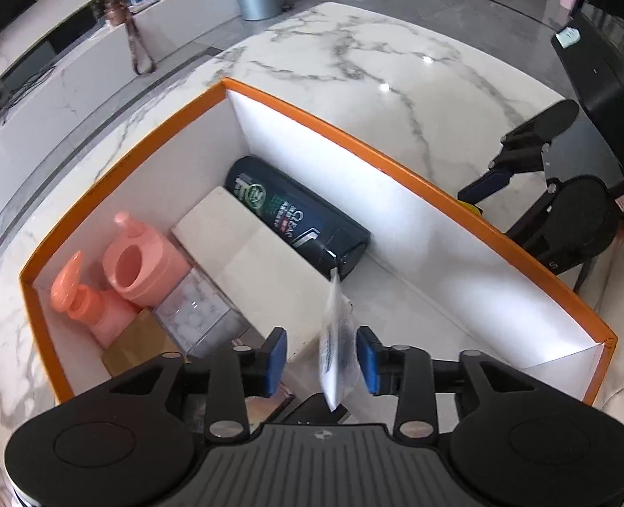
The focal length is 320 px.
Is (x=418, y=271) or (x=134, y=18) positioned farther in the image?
(x=134, y=18)

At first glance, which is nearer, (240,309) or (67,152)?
(240,309)

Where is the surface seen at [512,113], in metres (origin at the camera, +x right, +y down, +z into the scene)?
(0.248, -0.176, 0.321)

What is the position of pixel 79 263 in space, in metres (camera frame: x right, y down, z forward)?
(-0.153, 0.006, 0.173)

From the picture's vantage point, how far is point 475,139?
306 mm

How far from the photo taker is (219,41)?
4.251ft

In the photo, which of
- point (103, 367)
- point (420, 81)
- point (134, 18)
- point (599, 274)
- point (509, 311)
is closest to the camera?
point (509, 311)

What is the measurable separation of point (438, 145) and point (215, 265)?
0.247m

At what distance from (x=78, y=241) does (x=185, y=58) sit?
1.495 m

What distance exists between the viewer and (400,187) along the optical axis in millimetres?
161

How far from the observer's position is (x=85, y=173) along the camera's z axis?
371 mm

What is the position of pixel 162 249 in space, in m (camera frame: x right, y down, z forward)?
(-0.102, -0.003, 0.203)

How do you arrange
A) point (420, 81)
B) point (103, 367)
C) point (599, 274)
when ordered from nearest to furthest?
point (103, 367) → point (599, 274) → point (420, 81)

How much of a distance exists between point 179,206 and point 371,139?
20.1 centimetres

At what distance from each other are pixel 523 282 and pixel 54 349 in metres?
0.269

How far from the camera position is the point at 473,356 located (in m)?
0.088

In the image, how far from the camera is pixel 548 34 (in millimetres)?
1153

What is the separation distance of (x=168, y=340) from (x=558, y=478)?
219 mm

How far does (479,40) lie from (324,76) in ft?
4.199

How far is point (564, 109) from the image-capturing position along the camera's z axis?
16.4cm

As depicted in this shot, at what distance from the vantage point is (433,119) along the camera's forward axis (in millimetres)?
324

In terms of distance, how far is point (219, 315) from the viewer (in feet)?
0.677

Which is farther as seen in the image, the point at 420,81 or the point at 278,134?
the point at 420,81
